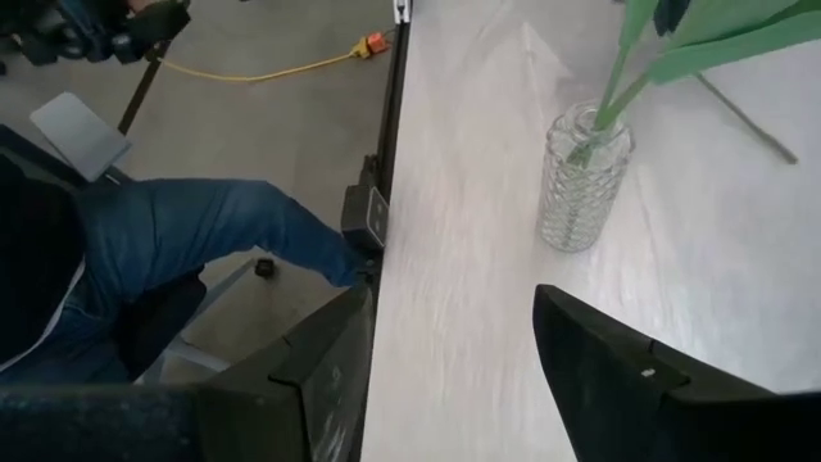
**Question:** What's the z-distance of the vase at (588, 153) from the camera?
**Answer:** 26.4 cm.

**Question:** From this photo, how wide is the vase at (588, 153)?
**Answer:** 5.2 cm.

